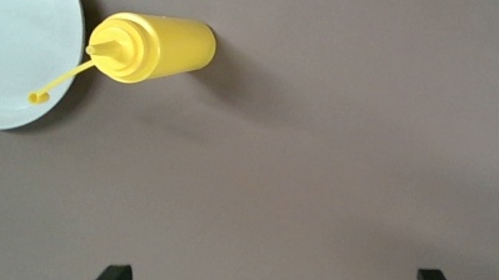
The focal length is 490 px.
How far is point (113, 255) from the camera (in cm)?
50.1
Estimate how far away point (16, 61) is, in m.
0.48
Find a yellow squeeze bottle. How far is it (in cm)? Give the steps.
Location: (134, 48)
Edge pixels: (110, 16), (124, 81)
Apparent size = √((124 - 110)² + (81 - 16)²) = 66 px
Real size ≈ 4.4 cm
Depth = focal length × real size / apparent size = 490 × 4.4 / 66 = 32.7 cm
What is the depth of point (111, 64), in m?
0.32
